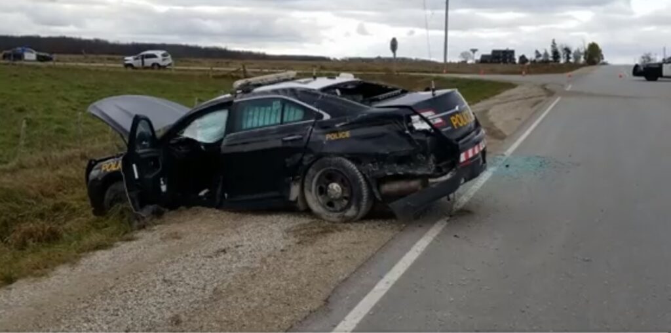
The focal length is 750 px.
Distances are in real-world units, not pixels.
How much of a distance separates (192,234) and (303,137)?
1.52m

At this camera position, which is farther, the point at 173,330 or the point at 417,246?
the point at 417,246

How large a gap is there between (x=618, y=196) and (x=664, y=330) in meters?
4.45

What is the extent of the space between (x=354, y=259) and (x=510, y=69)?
63.5 metres

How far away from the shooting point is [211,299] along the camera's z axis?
546 cm

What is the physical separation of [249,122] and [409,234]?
2257mm

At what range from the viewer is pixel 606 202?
27.9ft

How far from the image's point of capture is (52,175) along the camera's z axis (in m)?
12.4

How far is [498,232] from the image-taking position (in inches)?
286

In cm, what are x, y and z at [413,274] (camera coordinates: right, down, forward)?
(62, 85, 592)

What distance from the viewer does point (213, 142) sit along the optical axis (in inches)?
333

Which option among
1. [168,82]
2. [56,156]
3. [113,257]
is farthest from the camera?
[168,82]

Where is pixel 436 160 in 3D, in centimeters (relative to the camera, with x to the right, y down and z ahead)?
(100, -6, 749)

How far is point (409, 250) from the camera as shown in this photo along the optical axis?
664cm

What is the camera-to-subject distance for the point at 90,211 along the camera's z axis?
32.8 feet

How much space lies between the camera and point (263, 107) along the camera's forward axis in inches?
324

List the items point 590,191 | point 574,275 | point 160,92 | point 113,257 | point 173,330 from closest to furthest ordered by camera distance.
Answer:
point 173,330 < point 574,275 < point 113,257 < point 590,191 < point 160,92

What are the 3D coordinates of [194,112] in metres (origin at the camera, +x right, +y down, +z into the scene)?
(-1.61, -0.62, 8.58)

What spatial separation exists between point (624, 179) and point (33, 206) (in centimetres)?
830

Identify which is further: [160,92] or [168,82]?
[168,82]

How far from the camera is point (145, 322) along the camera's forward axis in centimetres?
503

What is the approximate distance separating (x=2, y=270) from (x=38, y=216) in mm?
3964

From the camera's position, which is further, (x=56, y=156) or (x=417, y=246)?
(x=56, y=156)
